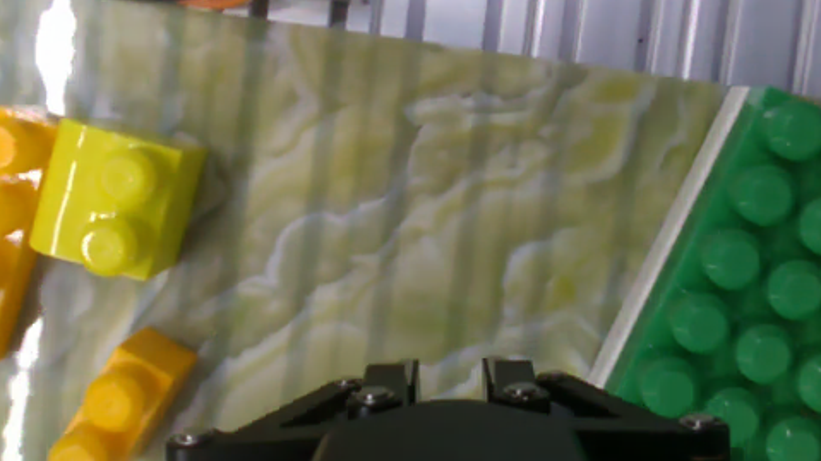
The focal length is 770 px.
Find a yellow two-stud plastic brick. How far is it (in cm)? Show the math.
Position in the image: (120, 185)
Edge pixels: (97, 272), (133, 136)
Span in the image = √((133 − 97)² + (272 − 136)²) = 141 px
Actual span ≈ 6.2 cm
Distance = focal length × actual span ÷ span in the image = 770 × 6.2 ÷ 141 = 33.9 cm
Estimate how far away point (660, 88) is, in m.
0.40
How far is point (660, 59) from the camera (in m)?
0.41
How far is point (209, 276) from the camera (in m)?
0.40
